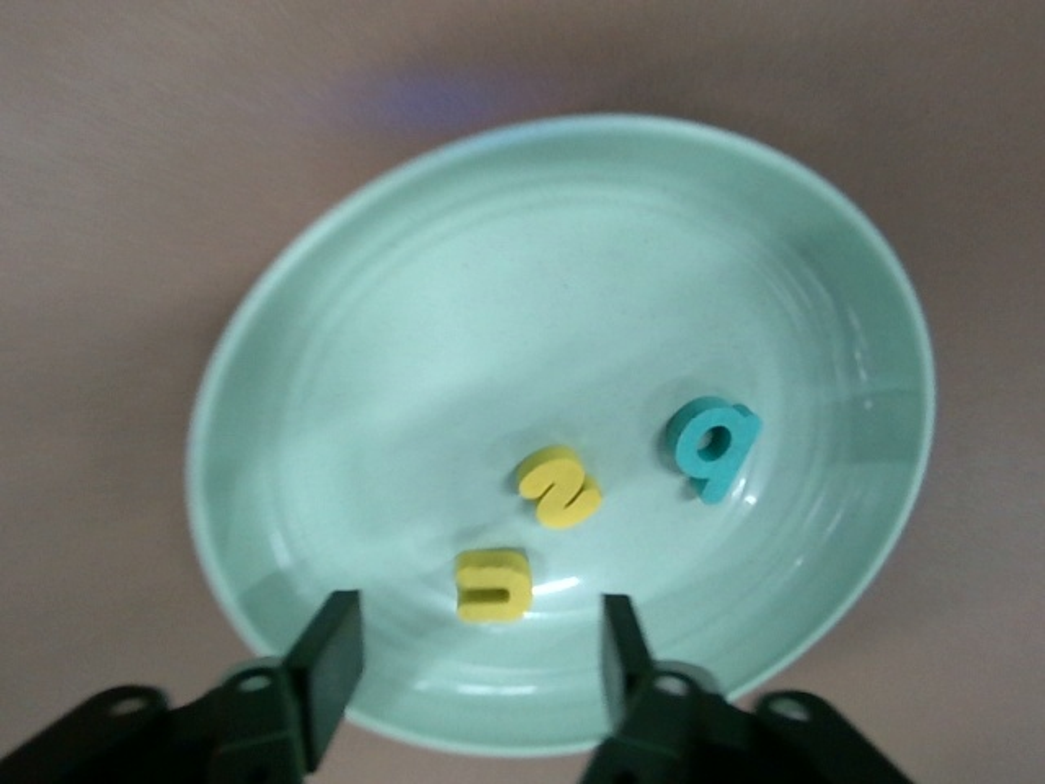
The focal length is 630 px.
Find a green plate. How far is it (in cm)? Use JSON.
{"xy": [490, 262], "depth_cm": 15.8}
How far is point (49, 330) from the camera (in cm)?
15.5
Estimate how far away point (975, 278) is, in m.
0.184
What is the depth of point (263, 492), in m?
0.168
